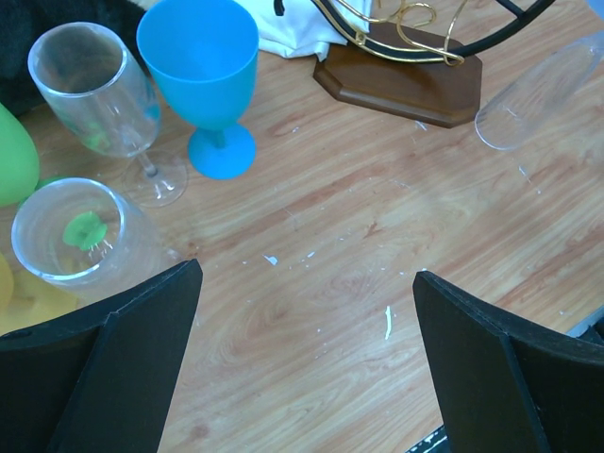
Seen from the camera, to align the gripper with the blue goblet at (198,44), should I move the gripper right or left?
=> left
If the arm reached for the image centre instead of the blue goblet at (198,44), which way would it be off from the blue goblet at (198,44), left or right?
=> right
